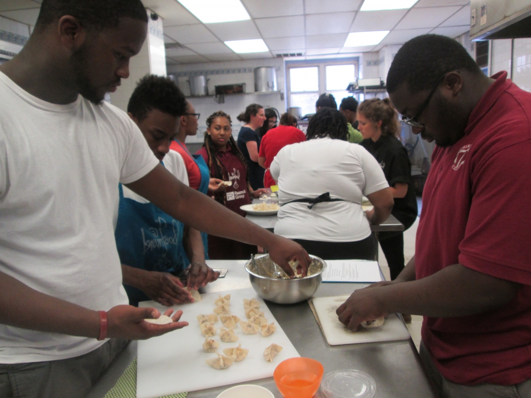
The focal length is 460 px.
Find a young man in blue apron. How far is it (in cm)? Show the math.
Position in the image: (148, 223)
Opposite edges: (153, 74), (162, 304)
Span in the image = √((162 − 153)² + (304 − 74)²) = 230 px
Actual span ≈ 85.0 cm
Distance from the camera = focal length × actual span ÷ span in the image = 460 × 85.0 ÷ 230 = 170.0 cm
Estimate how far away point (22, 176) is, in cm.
110.4
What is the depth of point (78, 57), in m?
1.162
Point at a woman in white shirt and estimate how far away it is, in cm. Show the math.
Position in the image: (329, 191)
Opposite edges: (315, 114), (344, 258)
Span in the image = √((344 − 315)² + (258 − 114)²) = 147 px
Actual span ≈ 72.2 cm
Distance from the camera = focal length × actual span ÷ span in the image = 460 × 72.2 ÷ 147 = 225.9 cm
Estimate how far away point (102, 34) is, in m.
1.165
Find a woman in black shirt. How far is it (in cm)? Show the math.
Position in the image: (394, 171)
Opposite edges: (378, 98), (400, 271)
Span in the image = √((400 − 378)² + (271 − 98)²) = 174 px
Actual span ≈ 114.9 cm
Distance from the camera = focal length × actual span ÷ span in the image = 460 × 114.9 ÷ 174 = 303.8 cm
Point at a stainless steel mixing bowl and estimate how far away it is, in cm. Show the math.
Position in the image: (283, 285)
Opposite edges: (249, 278), (319, 283)
Span in the image = √((319 − 249)² + (283 − 278)²) = 70 px
Actual span ≈ 22.7 cm
Distance from the camera = focal length × actual span ÷ span in the image = 460 × 22.7 ÷ 70 = 149.2 cm
